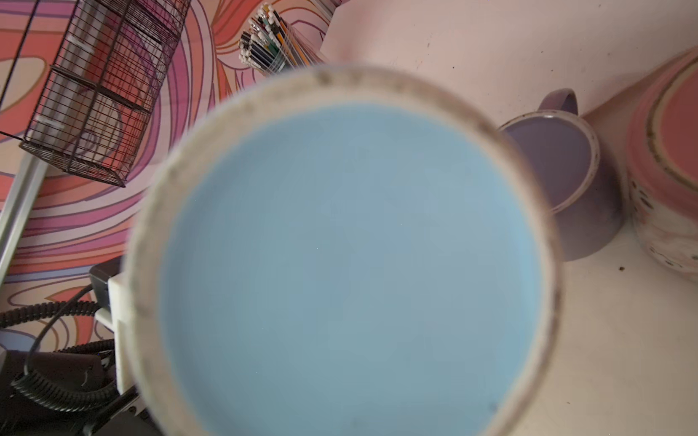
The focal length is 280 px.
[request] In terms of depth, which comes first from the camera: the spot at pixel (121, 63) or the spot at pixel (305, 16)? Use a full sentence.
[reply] In the depth comparison of the spot at pixel (121, 63) and the spot at pixel (305, 16), the closer one is the spot at pixel (121, 63).
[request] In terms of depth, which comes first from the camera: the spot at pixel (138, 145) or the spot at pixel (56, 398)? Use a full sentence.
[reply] In the depth comparison of the spot at pixel (138, 145) and the spot at pixel (56, 398), the closer one is the spot at pixel (56, 398).
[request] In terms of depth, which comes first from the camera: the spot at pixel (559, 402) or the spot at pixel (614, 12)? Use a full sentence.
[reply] In the depth comparison of the spot at pixel (559, 402) and the spot at pixel (614, 12), the closer one is the spot at pixel (559, 402).
